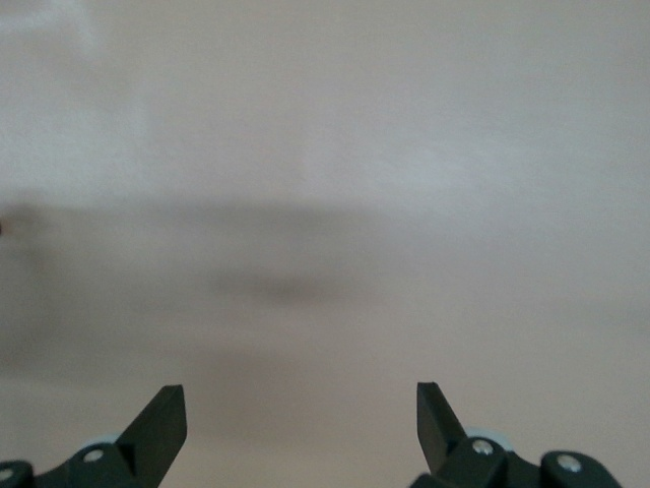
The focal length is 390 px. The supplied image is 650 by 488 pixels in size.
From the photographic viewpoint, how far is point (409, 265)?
0.480 m

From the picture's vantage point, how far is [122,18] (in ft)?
1.549

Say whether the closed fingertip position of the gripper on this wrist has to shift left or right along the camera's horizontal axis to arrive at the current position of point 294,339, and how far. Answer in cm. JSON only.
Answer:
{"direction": "left", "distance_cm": 3.3}

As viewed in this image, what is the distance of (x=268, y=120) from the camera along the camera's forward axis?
0.472 meters

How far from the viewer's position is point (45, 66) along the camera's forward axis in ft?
1.614

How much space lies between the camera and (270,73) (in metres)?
0.463

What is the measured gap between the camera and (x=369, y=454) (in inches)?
20.71

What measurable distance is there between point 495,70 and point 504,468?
0.445m

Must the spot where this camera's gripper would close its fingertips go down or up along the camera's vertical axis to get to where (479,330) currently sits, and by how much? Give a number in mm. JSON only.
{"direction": "down", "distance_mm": 45}

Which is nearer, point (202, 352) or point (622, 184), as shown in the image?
point (622, 184)

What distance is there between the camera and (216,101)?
1.560ft

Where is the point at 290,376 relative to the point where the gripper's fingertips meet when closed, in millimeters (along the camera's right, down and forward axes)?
(-38, 114, 357)

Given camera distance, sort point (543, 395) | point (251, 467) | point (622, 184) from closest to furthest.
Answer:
point (622, 184) < point (543, 395) < point (251, 467)

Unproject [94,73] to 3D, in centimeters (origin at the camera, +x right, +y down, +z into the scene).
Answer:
(-29.1, -21.5, 48.7)

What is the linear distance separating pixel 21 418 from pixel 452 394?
61.5cm

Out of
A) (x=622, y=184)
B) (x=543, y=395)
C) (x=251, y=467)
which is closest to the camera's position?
(x=622, y=184)

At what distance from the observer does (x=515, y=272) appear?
46.7 centimetres

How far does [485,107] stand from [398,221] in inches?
6.34

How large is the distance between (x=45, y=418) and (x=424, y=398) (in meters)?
0.650

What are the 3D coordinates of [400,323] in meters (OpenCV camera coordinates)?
(0.092, 0.098, 0.493)

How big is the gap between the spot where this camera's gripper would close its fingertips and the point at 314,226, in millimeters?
332

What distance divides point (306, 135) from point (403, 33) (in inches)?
6.24

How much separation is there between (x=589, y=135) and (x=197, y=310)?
0.516m

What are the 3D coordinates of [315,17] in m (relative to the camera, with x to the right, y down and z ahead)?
(-0.014, -0.262, 0.449)

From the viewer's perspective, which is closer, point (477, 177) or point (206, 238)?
point (477, 177)

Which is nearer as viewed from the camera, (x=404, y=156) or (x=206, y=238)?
(x=404, y=156)

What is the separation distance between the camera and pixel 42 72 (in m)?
0.494
